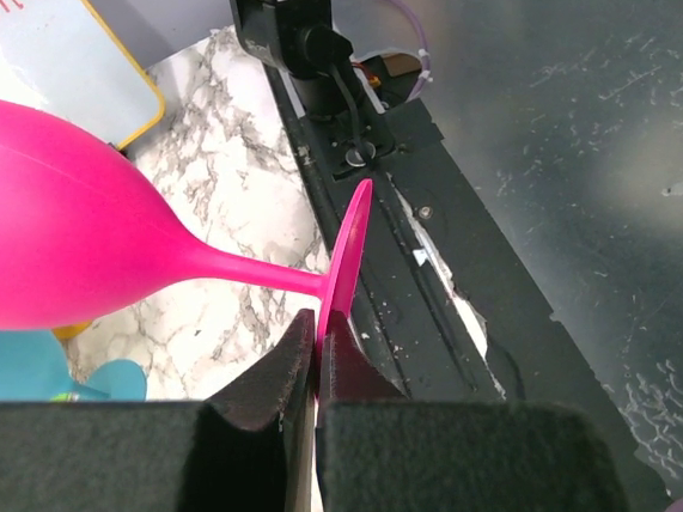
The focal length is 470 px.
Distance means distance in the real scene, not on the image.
Distance from point (270, 32) to point (159, 287)? No need to be exact.
Answer:
Point (159, 287) and point (270, 32) are 0.30 m apart.
I want the one farther from the camera, point (42, 23) or point (501, 306).
Answer:
Between point (42, 23) and point (501, 306), the object deeper in the scene is point (42, 23).
Is the camera more than 0.4 m away from point (587, 336)?
Answer:
No
